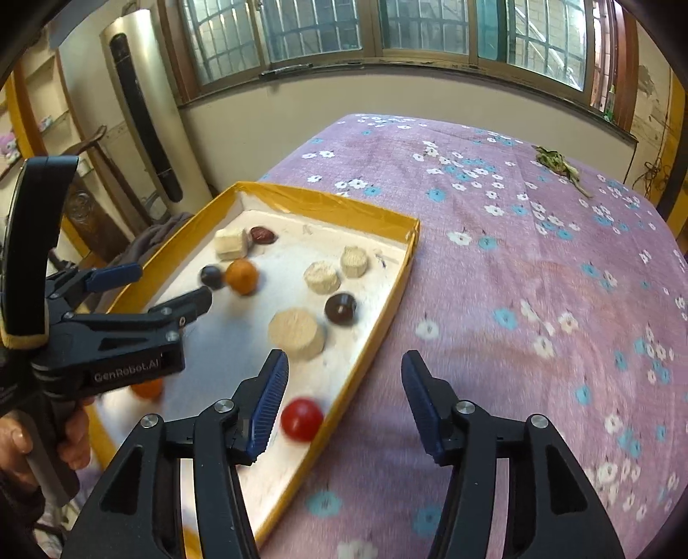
<question>Give me the depth of the purple flowered cloth near x=516, y=301.
Options: 0.349 metres | 0.203 metres | 0.600 metres</question>
<answer>0.203 metres</answer>
<question>whats closer to the camera the small red tomato near x=302, y=419 or pixel x=318, y=108
Options: the small red tomato near x=302, y=419 | pixel x=318, y=108</question>
<answer>the small red tomato near x=302, y=419</answer>
<question>pixel x=347, y=173 vs pixel x=476, y=206, which is further away
Options: pixel x=476, y=206 | pixel x=347, y=173</question>
<answer>pixel x=347, y=173</answer>
<question>Range to pixel x=270, y=100?
Options: 0.594 metres | 1.158 metres</question>
<answer>1.158 metres</answer>
